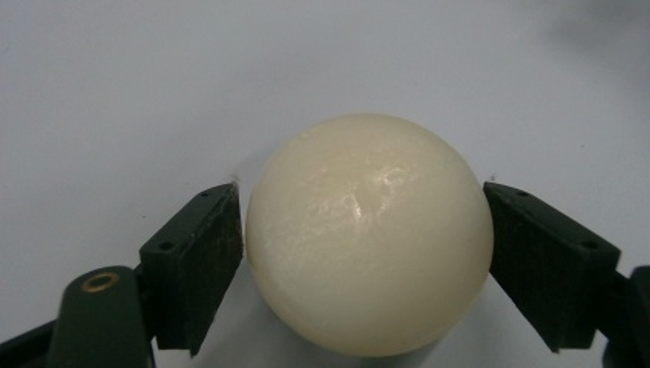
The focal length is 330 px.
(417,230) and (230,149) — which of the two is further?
(230,149)

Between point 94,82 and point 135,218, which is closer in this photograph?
point 135,218

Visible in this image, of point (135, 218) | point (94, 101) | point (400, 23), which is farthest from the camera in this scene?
point (400, 23)

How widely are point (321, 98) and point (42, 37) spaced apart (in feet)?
0.442

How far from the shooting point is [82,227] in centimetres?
11.6

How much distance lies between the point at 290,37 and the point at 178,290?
0.424 ft

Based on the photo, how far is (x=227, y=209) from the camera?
85mm

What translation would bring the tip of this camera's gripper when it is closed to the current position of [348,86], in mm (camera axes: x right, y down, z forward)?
(0, -49, 32)

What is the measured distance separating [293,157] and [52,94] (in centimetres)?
12.7

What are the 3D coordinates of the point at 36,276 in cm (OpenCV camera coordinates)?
(-9.5, 3.1, 10.9)

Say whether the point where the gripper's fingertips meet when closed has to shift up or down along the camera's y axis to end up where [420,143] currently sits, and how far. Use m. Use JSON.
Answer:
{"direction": "up", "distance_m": 0.018}

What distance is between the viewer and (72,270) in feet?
0.361

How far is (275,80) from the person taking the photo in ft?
0.476

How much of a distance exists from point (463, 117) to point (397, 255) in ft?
0.306

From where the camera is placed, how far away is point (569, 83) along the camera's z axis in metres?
0.147

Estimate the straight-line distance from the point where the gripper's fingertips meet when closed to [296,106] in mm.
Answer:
52

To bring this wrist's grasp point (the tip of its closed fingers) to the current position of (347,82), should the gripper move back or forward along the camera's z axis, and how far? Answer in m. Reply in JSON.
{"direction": "forward", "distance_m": 0.033}

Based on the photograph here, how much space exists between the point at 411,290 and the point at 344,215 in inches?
0.91

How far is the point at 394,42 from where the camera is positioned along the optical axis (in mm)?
156

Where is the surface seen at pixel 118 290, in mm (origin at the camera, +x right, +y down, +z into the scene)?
(-37, 19, 59)

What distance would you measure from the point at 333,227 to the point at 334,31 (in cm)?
12.0

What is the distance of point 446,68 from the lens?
5.90 inches

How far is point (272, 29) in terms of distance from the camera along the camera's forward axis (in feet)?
0.519

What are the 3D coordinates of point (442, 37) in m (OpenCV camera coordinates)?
(0.057, -0.070, 0.158)

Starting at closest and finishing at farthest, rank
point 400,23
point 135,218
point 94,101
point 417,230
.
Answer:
point 417,230
point 135,218
point 94,101
point 400,23

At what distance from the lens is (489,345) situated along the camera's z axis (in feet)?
0.336
